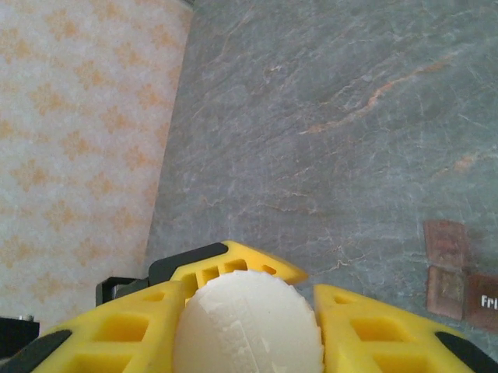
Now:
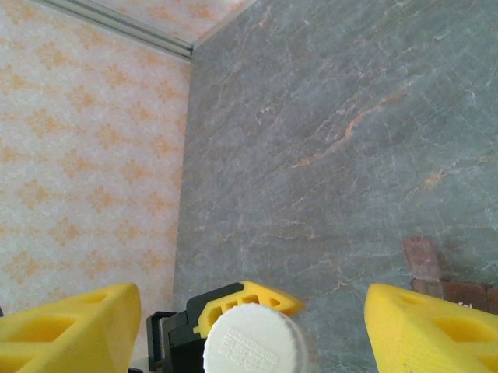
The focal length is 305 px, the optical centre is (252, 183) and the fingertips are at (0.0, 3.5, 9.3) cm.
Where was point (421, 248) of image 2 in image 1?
[449, 233]
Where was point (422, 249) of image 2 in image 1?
[451, 234]
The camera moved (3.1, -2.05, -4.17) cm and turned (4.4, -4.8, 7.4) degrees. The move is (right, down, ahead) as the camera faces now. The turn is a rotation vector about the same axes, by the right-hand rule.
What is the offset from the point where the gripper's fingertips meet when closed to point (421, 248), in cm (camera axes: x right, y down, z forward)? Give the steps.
Match in image 1: (449, 233)
Lens distortion: small
Without the rotation = (449, 233) rotated by (-4.4, 4.8, -7.4) degrees = (497, 232)
Parallax in x = 497 - 421 = 76 px
Pixels from centre = 497 - 252 = 245 px
Depth = (focal length · move right - pixels from centre · move ahead) / parallax = (305 · 3.1 - 245 · (-4.17)) / 76 = (945.5 - (-1021.65)) / 76 = 1967.15 / 76 = 25.9 cm
Right of the camera ≈ 14.5 cm
Down from the camera ≈ 5.5 cm
From the fingertips = (right, down, depth) - fingertips = (14.5, 5.5, 25.9) - (0.0, 3.5, 9.3) = (14.5, 2.0, 16.6) cm
Between the fingers? no
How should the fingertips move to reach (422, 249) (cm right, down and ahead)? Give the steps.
Match in image 1: (451, 234)
Lens distortion: small
Without the rotation = (451, 234) rotated by (-4.4, 4.8, -7.4) degrees = (500, 232)
Parallax in x = 500 - 422 = 78 px
Pixels from centre = 500 - 252 = 248 px
Depth = (focal length · move right - pixels from centre · move ahead) / parallax = (305 · 3.1 - 248 · (-4.17)) / 78 = (945.5 - (-1034.16)) / 78 = 1979.66 / 78 = 25.4 cm
Right of the camera ≈ 14.4 cm
Down from the camera ≈ 5.5 cm
From the fingertips = (right, down, depth) - fingertips = (14.4, 5.5, 25.4) - (0.0, 3.5, 9.3) = (14.4, 2.0, 16.1) cm
Between the fingers? no
